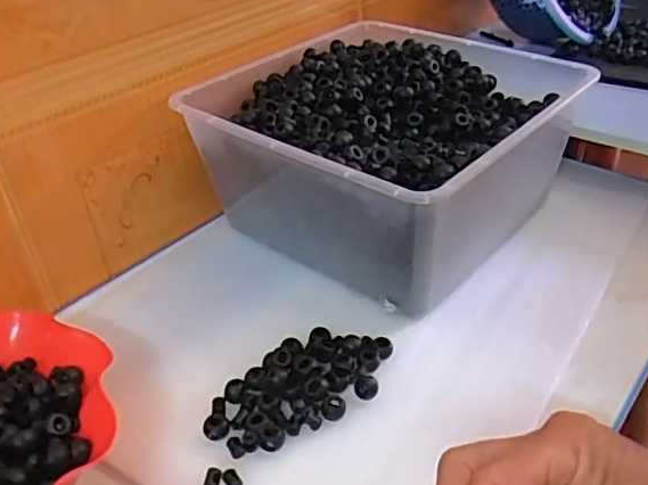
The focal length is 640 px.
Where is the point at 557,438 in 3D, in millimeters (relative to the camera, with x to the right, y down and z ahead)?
(99, 83, 266)

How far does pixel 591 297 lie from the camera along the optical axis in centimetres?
54.5

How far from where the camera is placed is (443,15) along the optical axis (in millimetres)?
992

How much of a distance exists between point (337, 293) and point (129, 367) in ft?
0.594

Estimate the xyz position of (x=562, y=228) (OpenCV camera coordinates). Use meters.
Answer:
(0.242, -0.014, 0.632)

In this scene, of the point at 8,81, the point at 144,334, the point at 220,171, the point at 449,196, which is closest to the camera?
the point at 449,196

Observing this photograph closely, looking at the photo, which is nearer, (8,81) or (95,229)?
(8,81)

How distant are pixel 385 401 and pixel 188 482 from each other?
5.67 inches

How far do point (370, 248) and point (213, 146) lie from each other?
0.180 m

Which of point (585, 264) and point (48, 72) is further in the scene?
point (585, 264)

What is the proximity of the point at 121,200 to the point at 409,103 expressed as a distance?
0.956 feet

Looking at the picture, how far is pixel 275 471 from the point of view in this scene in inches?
16.77

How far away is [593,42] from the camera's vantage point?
0.855 m

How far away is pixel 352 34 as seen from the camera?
0.739m

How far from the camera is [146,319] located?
56.4 cm

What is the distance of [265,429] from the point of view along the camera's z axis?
0.441 m

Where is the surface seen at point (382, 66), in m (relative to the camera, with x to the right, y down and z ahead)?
(0.061, -0.182, 0.652)

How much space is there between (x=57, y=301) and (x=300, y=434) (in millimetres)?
276

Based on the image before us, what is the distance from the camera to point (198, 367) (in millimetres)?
507

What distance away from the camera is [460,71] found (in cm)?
67.1

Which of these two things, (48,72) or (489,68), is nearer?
(48,72)

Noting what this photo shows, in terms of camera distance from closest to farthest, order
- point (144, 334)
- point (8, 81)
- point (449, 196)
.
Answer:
1. point (449, 196)
2. point (8, 81)
3. point (144, 334)

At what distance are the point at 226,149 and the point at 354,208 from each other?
0.148 m
